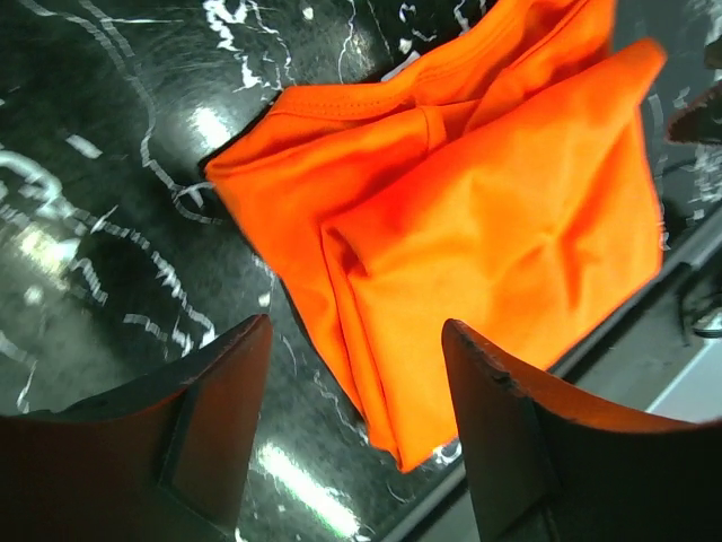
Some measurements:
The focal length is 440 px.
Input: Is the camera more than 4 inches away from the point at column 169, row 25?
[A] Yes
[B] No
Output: A
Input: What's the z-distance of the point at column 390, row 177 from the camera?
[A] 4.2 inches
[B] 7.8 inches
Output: B
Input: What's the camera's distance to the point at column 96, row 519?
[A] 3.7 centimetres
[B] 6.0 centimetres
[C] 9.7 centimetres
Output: B
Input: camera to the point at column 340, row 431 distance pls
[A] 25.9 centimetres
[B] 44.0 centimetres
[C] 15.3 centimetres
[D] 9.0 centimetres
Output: A
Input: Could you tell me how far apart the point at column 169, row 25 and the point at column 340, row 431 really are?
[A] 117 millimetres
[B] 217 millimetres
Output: B
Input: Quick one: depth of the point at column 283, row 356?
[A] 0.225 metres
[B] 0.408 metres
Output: A
